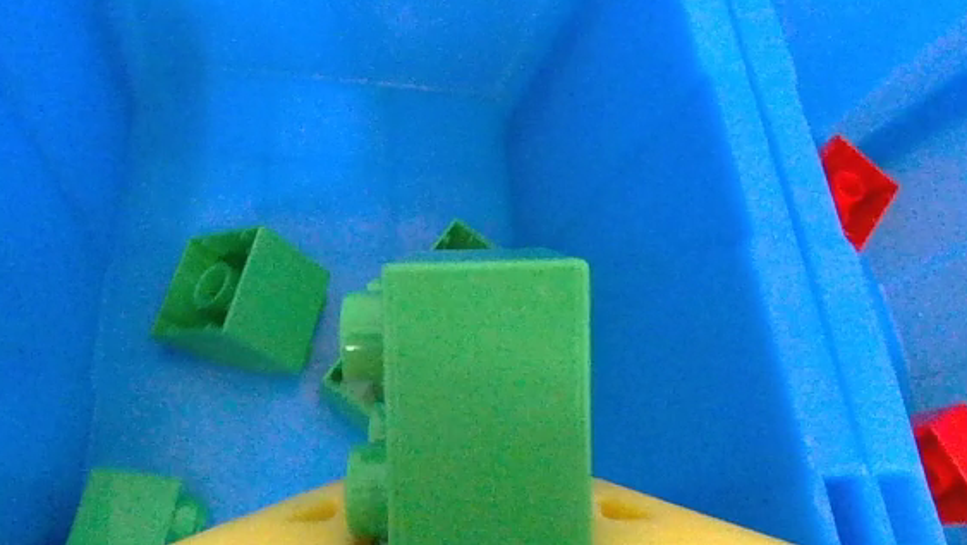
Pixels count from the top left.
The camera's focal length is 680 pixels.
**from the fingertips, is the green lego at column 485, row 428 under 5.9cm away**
yep

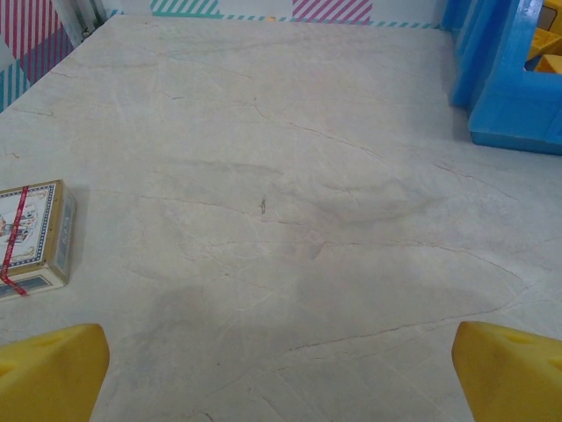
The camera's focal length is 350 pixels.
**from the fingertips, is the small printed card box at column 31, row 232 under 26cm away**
yep

